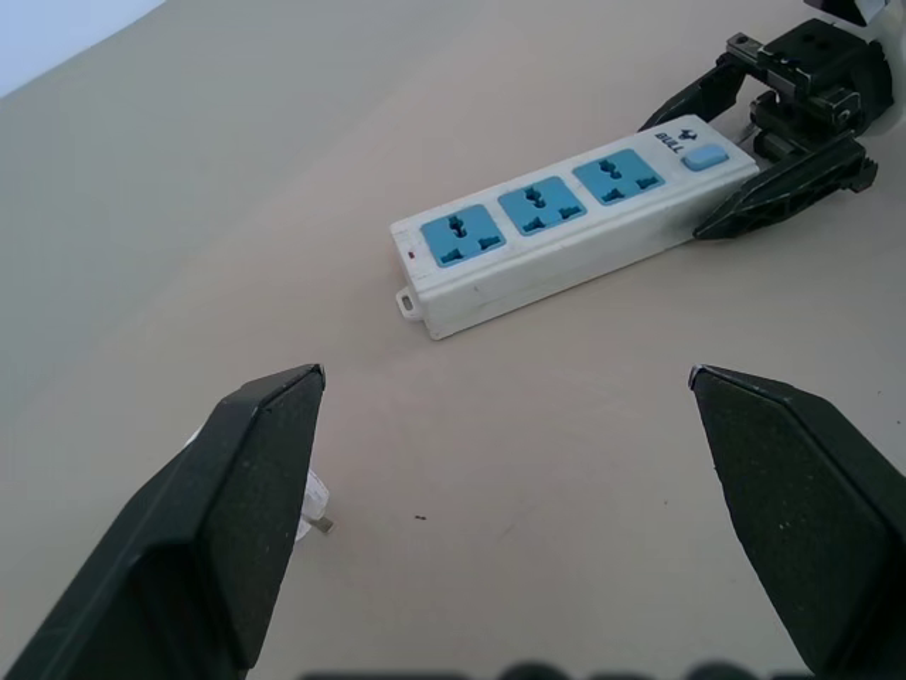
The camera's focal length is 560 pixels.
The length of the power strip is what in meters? Roughly 0.164 m
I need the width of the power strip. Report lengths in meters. Roughly 0.058 m
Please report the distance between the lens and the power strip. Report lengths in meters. Roughly 0.243 m
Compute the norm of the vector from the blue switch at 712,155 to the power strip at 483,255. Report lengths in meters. Roughly 0.115 m
